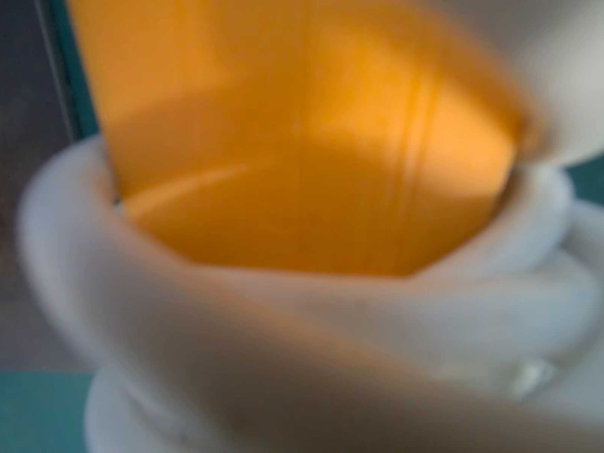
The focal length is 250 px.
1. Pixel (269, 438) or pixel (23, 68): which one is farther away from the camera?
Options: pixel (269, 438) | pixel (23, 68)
pixel (23, 68)
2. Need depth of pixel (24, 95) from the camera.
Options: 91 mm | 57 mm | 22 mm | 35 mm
91 mm
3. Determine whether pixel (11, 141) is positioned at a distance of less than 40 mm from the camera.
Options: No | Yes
No
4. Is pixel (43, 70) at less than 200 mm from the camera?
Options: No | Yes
Yes
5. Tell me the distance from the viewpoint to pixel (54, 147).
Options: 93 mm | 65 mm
93 mm
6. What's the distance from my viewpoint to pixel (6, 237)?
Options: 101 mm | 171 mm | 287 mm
101 mm
